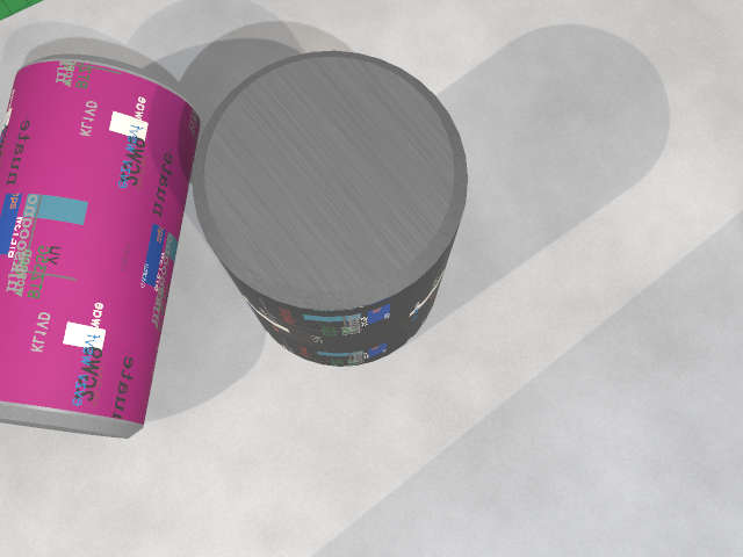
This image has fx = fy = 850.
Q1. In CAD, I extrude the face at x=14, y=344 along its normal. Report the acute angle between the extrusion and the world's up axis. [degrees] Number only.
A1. 1

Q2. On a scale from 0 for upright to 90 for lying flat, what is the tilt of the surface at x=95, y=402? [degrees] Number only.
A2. 42

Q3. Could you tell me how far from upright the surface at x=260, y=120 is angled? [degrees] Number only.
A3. 90

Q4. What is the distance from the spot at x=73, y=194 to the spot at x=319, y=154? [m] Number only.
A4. 0.093

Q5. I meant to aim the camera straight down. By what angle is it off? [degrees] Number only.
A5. 14

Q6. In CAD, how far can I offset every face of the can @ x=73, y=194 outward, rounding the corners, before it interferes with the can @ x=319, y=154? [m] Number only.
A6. 0.021

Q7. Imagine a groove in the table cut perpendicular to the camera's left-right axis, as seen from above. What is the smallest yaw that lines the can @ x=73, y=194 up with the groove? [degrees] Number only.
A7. 7

